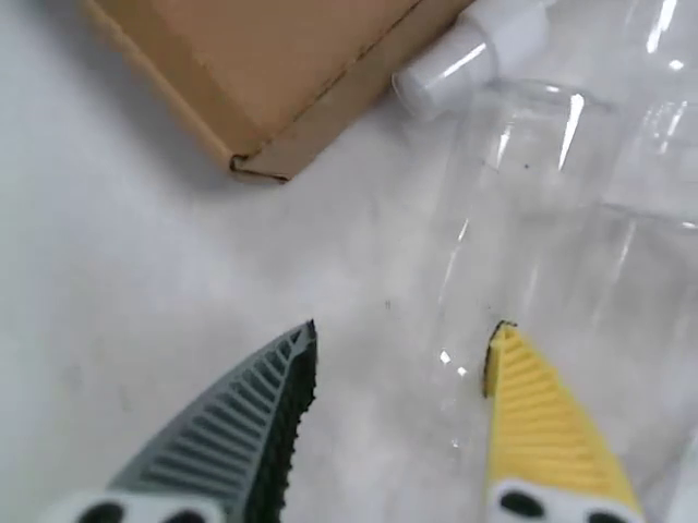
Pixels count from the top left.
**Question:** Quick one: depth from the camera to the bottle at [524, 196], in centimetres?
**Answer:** 16.0 centimetres

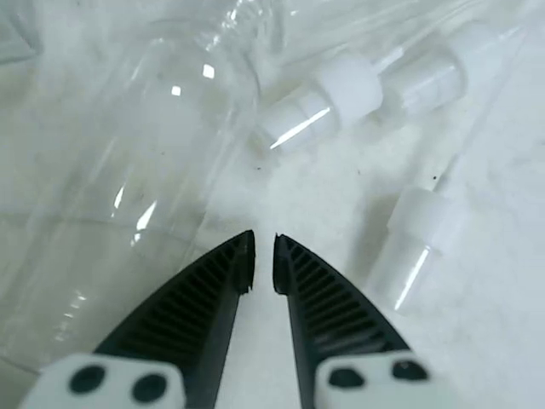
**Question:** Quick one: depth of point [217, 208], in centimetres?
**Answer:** 14.0 centimetres

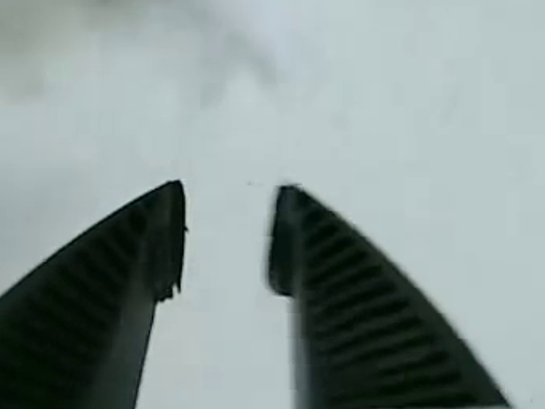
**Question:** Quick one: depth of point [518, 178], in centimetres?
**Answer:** 22.7 centimetres

